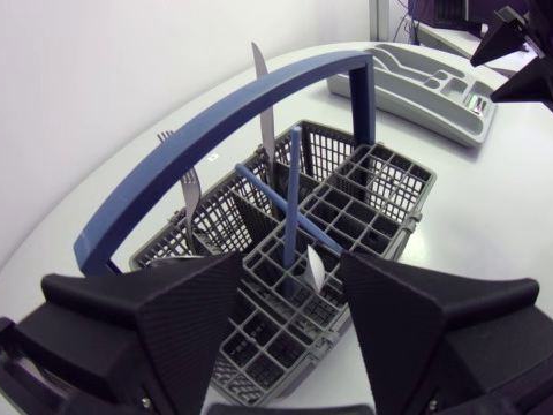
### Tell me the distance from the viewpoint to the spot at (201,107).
22.7 inches

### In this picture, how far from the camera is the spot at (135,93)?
20.4 inches

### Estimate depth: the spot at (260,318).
5.8 inches

